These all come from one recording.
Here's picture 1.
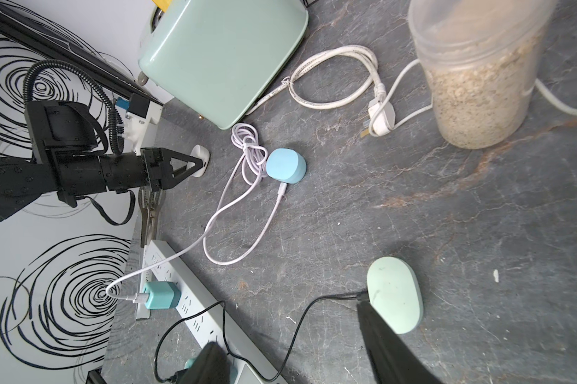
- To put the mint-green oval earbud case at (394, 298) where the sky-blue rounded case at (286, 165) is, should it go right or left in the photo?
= left
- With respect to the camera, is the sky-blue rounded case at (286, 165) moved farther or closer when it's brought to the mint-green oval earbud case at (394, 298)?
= closer
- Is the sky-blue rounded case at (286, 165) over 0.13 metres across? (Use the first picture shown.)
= No.
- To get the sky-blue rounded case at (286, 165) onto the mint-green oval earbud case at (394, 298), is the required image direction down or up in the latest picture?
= down
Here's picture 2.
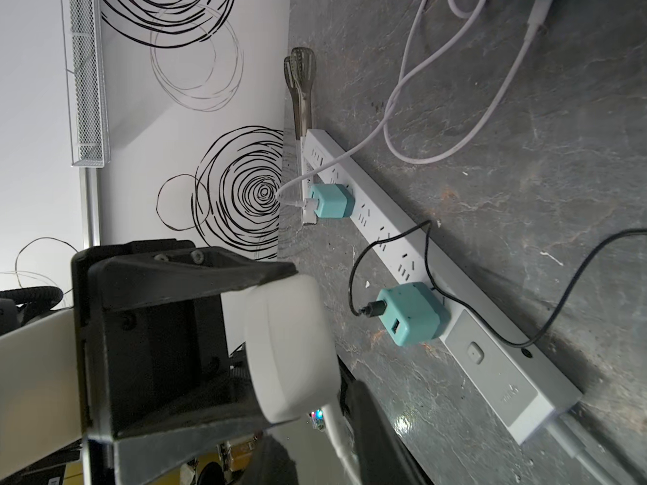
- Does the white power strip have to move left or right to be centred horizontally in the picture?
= left
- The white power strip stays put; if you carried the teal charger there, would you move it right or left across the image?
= right
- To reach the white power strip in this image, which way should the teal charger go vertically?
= down
